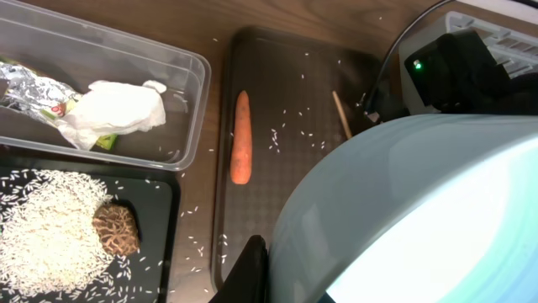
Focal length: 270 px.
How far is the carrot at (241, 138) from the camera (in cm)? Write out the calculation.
True size ≈ 13.6 cm
Edge pixels: (241, 92), (241, 184)
Apparent size = 184 − 92 = 92 px
Depth = focal length × true size ÷ apparent size = 270 × 13.6 ÷ 92 = 39.9 cm
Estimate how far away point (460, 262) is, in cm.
11.5
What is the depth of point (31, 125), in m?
0.313
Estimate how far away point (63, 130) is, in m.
0.310
